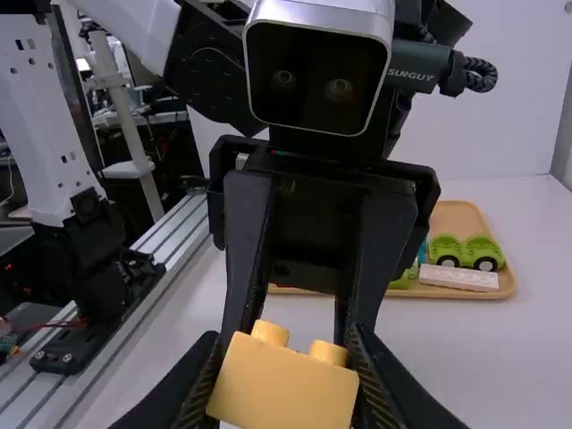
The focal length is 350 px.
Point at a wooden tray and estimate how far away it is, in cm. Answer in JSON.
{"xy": [458, 218], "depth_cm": 61.7}
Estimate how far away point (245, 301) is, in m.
0.112
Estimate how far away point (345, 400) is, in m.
0.078
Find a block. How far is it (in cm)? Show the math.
Position in the image: (273, 386)
Edges: (223, 364), (352, 408)
Span in the image = sqrt((352 - 223)^2 + (408 - 364)^2) = 136 px
Actual span ≈ 3.1 cm
Distance = focal length * actual span / span in the image = 350 * 3.1 / 136 = 8.0 cm
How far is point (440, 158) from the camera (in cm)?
75.0
